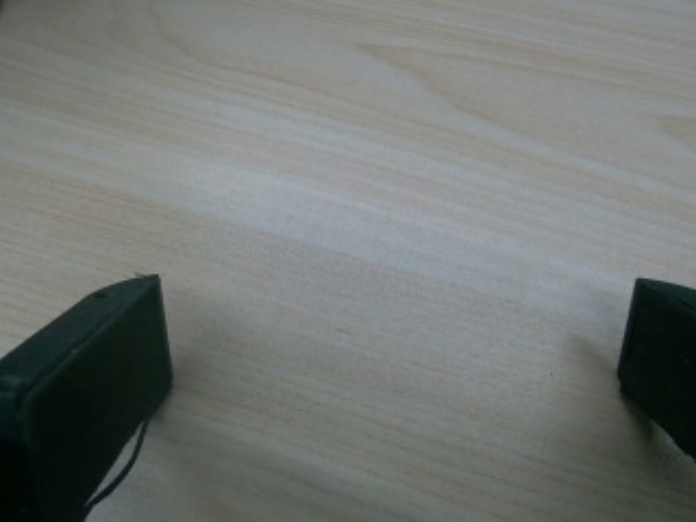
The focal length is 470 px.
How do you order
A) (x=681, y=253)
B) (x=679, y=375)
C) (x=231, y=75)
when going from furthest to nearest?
1. (x=231, y=75)
2. (x=681, y=253)
3. (x=679, y=375)

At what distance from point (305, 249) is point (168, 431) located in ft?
0.160

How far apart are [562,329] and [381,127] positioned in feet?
0.228

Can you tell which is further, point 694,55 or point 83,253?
point 694,55

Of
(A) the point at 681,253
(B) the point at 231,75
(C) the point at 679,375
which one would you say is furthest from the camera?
(B) the point at 231,75

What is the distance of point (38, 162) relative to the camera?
0.125 meters

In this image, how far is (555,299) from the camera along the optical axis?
0.107m

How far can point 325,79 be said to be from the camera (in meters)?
0.138

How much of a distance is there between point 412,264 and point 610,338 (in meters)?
0.046

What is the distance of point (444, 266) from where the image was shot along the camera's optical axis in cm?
11.1

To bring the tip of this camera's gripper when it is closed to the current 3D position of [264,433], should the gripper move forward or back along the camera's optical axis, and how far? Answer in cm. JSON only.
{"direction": "back", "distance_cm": 1.8}

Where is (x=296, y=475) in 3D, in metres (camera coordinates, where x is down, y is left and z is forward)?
(0.041, 0.010, 0.091)

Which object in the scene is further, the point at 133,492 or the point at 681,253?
the point at 681,253

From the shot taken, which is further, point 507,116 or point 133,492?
point 507,116

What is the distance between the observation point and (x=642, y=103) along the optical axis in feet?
0.440

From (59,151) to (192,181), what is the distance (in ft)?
0.127

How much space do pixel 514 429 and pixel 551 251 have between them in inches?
1.71

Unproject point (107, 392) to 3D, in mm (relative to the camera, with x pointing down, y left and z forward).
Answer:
(18, 33, 65)

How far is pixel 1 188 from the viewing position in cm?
12.1

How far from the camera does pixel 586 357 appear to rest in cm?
10.1

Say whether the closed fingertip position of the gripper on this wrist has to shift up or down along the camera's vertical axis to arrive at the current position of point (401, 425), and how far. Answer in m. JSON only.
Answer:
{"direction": "down", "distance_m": 0.027}

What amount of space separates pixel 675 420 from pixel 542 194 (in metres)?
0.062

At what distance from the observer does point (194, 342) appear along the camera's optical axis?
10.3 centimetres

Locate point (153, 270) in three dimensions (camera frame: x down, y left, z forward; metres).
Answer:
(0.002, 0.046, 0.111)

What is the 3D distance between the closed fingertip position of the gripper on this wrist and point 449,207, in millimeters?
26

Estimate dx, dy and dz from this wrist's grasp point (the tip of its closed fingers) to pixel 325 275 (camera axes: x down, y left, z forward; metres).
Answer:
(-0.003, 0.015, -0.002)

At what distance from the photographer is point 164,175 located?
123mm
